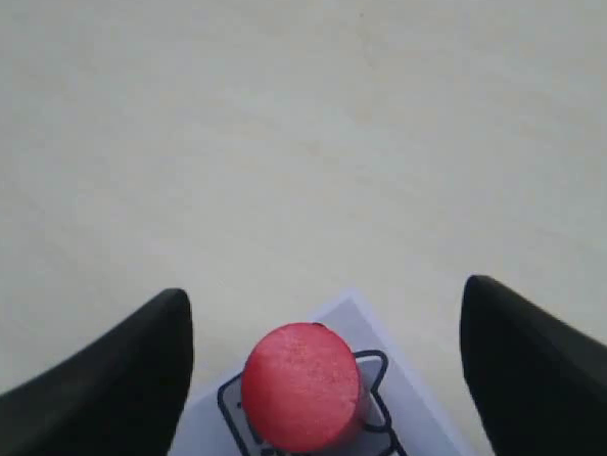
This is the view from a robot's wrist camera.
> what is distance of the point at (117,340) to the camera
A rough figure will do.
0.09 m.
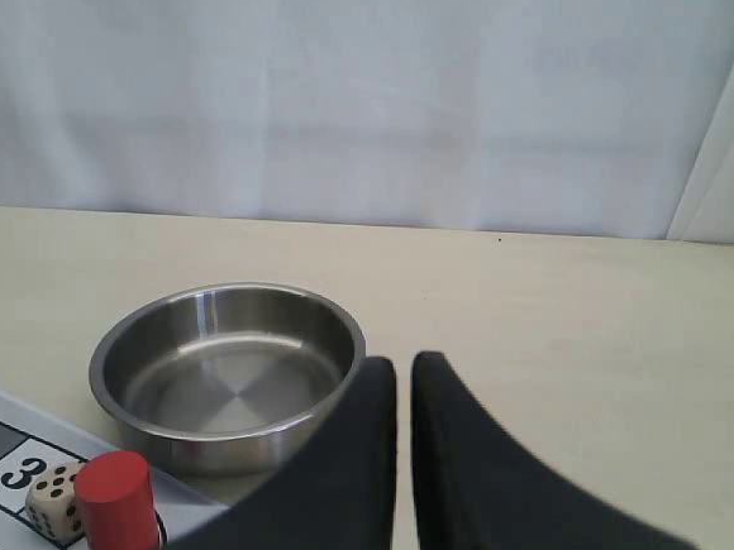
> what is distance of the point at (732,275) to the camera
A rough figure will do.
0.67 m.
